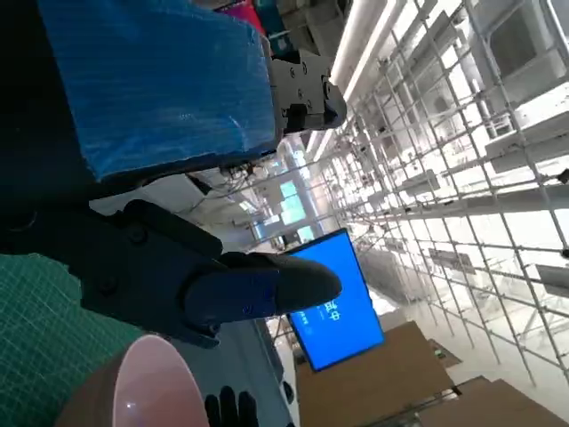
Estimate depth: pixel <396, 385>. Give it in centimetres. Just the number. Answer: 291.0
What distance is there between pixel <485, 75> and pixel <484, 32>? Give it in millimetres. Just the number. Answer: 349
